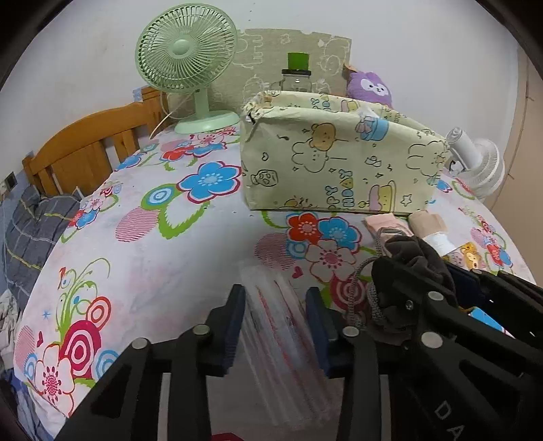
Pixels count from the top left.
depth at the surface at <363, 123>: 13.1cm
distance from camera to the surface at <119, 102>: 44.3cm
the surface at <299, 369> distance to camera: 10.3cm
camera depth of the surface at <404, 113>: 54.6cm
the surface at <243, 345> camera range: 11.4cm
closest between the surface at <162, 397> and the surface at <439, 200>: The surface at <162, 397>
